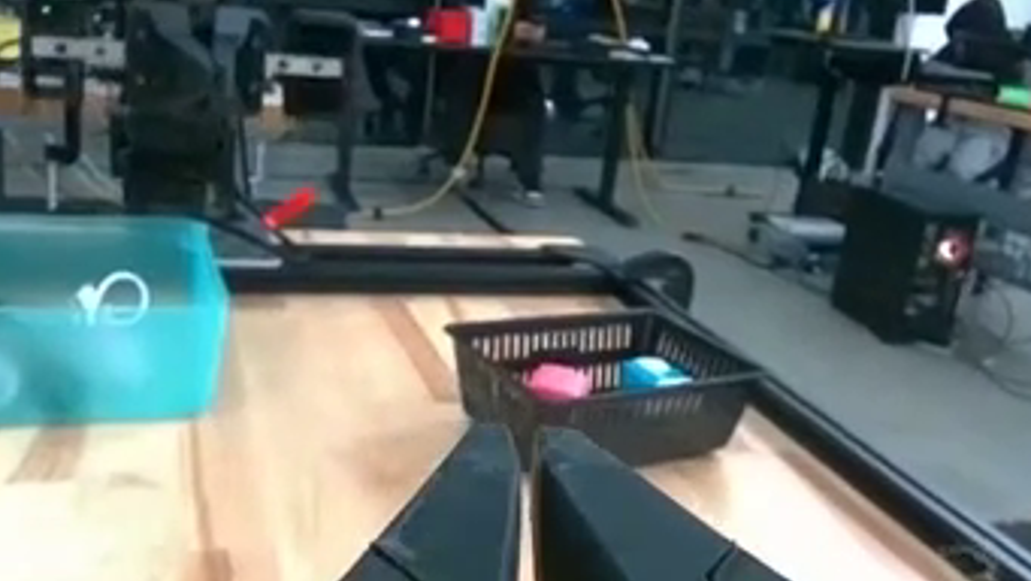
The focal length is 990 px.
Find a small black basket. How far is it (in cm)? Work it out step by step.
Position in the image: (651, 425)
Opposite edges: (465, 393), (749, 385)
Size in pixels = sqrt((749 - 465)**2 + (393 - 385)**2) = 284 px
Actual size ~ 15.7 cm
Depth = focal length * actual size / size in pixels = 990 * 15.7 / 284 = 54.7 cm
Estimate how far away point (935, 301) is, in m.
3.41
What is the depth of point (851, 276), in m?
3.63
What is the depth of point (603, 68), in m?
4.55
